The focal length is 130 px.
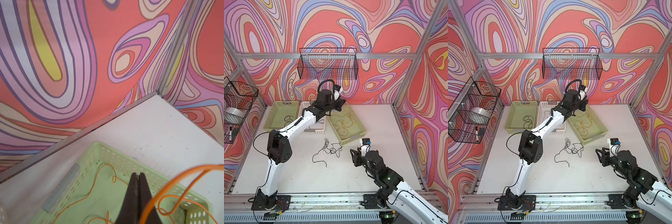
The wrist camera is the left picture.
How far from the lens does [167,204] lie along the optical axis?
29.9 cm

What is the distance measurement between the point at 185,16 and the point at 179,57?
14.0cm

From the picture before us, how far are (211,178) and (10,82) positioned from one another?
1.830ft

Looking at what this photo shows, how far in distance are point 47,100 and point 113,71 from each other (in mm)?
192

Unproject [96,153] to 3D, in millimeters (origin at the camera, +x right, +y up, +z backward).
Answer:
(-35, -101, -341)

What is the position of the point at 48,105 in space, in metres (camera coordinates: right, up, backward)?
(-0.149, 0.016, -0.344)

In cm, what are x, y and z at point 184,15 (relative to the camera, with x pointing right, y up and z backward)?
(26.0, 32.6, -40.2)

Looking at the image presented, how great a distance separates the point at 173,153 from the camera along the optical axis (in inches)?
15.44

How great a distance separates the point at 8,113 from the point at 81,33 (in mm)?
215

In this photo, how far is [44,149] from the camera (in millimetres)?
418

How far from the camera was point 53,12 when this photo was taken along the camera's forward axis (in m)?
0.242

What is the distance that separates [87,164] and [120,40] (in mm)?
313

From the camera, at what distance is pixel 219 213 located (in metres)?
0.286

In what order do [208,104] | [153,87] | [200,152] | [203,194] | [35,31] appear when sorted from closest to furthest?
[35,31], [203,194], [200,152], [208,104], [153,87]

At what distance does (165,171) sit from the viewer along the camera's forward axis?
354mm

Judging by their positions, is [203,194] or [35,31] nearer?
[35,31]

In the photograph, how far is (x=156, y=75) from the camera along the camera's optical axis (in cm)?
56.1

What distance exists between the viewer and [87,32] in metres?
0.290

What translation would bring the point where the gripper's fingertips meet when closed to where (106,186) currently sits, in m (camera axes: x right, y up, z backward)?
(-0.029, -0.127, -0.235)

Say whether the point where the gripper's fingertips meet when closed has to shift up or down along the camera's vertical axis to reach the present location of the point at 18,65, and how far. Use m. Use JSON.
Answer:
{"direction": "up", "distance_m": 0.129}

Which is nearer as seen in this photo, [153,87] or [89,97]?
[89,97]

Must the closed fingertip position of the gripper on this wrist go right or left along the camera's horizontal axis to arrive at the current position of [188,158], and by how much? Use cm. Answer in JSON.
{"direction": "right", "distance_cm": 23.7}

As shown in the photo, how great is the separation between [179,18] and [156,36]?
0.391ft

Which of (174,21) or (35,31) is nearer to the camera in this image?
(35,31)

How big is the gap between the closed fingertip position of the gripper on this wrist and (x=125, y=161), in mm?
221

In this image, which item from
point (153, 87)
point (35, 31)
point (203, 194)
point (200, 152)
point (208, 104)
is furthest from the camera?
point (153, 87)

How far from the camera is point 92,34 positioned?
0.977 feet
